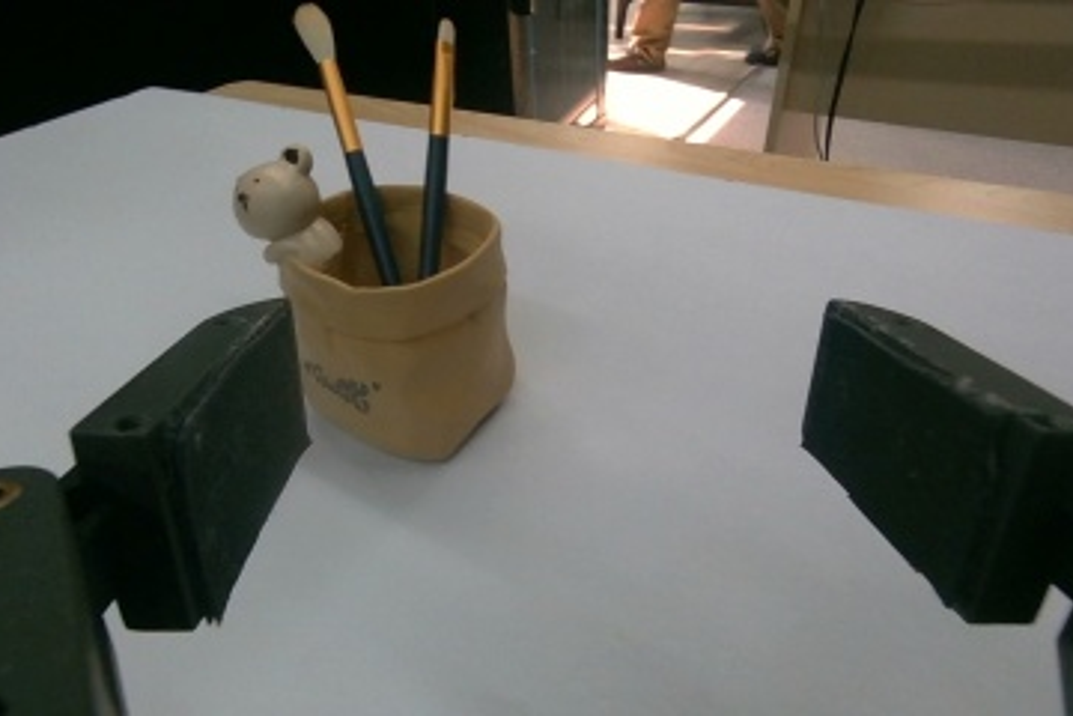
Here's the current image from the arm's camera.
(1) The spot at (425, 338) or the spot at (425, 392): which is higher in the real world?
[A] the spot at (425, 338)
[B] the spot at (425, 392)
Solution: A
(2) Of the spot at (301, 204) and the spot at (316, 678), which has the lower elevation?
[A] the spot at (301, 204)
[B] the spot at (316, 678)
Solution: B
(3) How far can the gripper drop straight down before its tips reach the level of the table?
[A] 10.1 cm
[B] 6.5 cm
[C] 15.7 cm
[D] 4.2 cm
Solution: A
